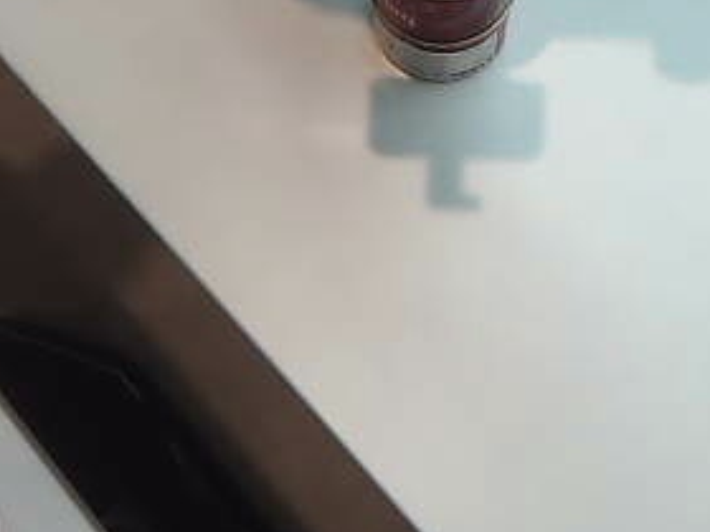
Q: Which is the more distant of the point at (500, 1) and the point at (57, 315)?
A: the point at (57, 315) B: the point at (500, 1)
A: A
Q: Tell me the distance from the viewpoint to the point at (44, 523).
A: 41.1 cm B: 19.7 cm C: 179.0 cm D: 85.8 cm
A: A
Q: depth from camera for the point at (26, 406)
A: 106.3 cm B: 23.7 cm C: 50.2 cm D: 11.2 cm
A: A
